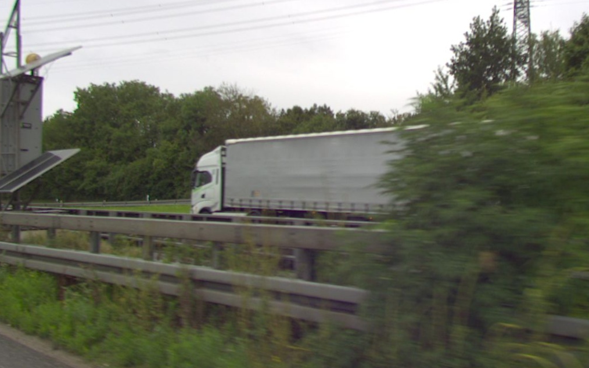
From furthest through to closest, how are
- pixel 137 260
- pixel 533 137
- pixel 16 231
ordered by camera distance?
pixel 16 231 → pixel 137 260 → pixel 533 137

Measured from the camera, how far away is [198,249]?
8082 millimetres

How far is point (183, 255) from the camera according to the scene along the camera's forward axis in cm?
829

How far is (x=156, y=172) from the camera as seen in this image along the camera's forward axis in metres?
76.8

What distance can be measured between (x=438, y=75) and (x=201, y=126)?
4452 centimetres

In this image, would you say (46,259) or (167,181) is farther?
(167,181)

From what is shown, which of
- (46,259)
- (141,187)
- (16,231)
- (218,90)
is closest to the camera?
(46,259)

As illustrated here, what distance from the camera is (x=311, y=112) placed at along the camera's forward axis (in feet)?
227

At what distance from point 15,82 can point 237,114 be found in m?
58.6

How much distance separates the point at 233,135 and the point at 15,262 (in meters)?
60.4

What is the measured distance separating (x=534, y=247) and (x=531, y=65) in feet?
169

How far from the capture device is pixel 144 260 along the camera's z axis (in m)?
8.89

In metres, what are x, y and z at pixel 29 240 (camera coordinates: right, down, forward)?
(-4.22, 0.88, 9.84)

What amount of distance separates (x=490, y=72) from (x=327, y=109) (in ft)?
70.5

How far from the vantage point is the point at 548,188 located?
11.4 feet

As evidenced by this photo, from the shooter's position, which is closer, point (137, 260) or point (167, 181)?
point (137, 260)

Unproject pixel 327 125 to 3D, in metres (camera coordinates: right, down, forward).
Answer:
(3.73, -6.34, 64.21)

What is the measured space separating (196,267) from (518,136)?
9.59 m

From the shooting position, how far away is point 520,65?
51632 millimetres

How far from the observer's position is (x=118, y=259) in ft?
28.3

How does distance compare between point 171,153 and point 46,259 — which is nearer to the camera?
point 46,259

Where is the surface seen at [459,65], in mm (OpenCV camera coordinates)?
(14820, -10304, 50514)

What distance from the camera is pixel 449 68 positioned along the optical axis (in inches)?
2018
